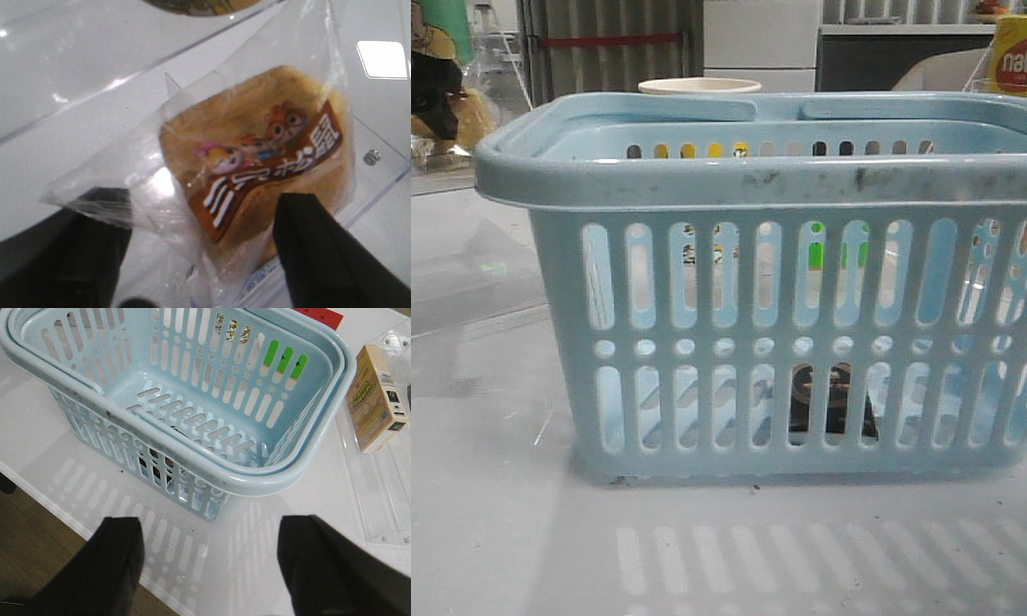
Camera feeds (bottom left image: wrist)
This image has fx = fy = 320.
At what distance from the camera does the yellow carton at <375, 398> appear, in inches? 18.2 in.
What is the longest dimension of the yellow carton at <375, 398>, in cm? 15.7 cm.
